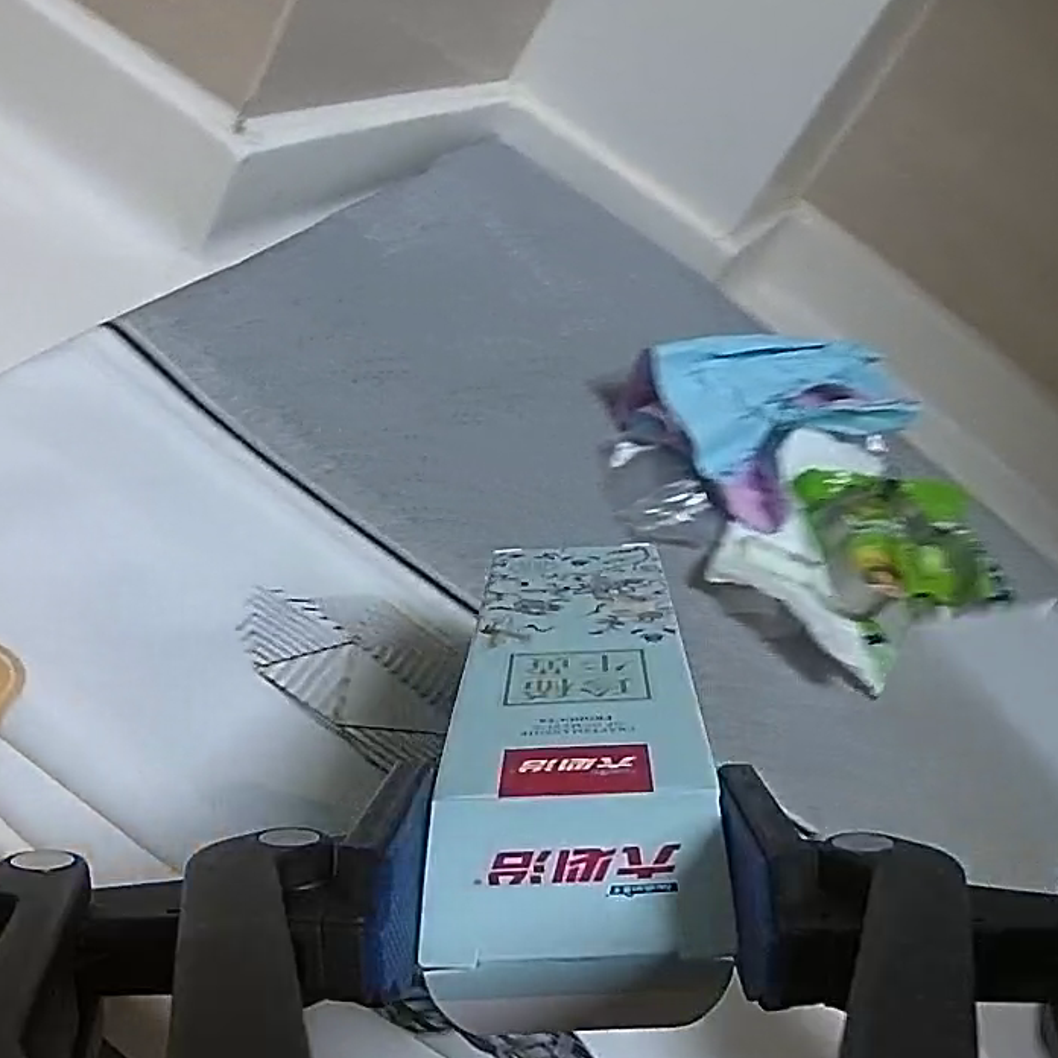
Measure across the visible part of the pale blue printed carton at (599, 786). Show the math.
Real size ≈ 3.4 cm
Edge pixels: (436, 794), (715, 782)
Size in pixels = √((715 − 436)² + (794 − 782)²) = 279 px
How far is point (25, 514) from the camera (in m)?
0.274
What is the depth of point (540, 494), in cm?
39.9
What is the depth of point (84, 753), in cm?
23.2
